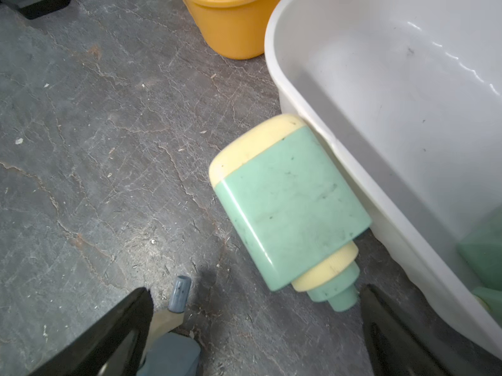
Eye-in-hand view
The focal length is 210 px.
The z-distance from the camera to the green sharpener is 3.6 inches.
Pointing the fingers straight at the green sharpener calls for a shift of 0.6 inches right and 1.6 inches up.
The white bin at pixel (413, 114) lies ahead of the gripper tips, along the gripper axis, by 4.6 inches.
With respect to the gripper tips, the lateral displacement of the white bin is 5.1 inches right.
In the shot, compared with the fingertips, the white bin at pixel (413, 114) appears higher.
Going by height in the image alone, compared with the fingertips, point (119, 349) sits lower.
